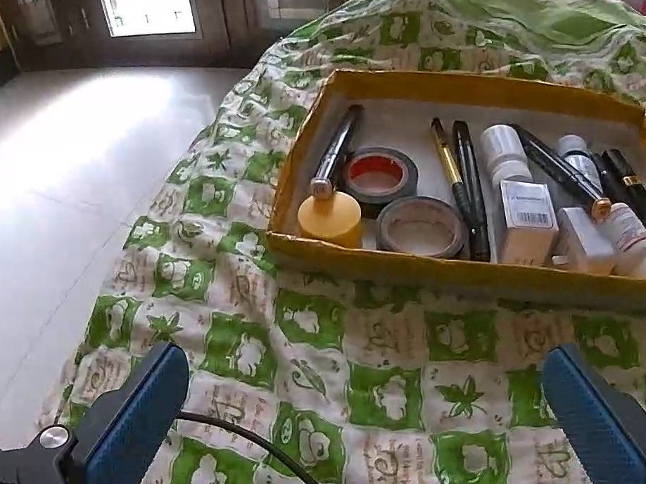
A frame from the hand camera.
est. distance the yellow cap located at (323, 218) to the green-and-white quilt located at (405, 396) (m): 0.117
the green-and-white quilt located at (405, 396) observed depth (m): 0.224
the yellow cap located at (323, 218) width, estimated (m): 0.039
